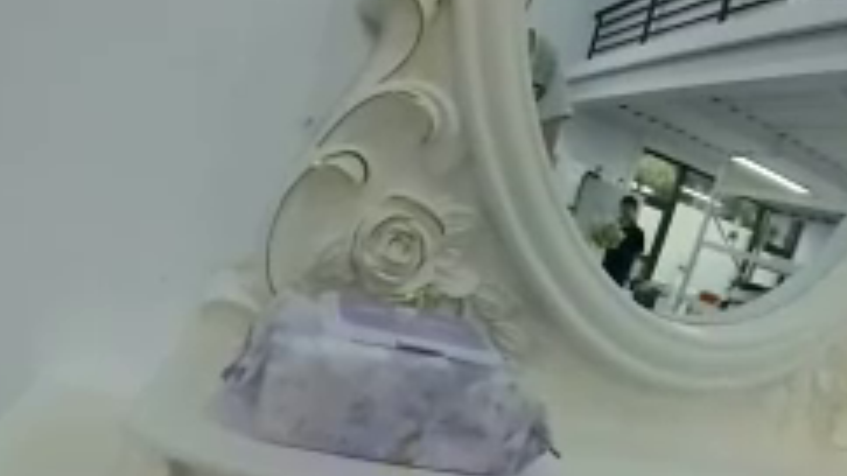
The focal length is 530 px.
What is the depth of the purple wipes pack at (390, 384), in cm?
27.0
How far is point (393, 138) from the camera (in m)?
0.338
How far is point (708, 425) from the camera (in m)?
0.412
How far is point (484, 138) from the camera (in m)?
0.332
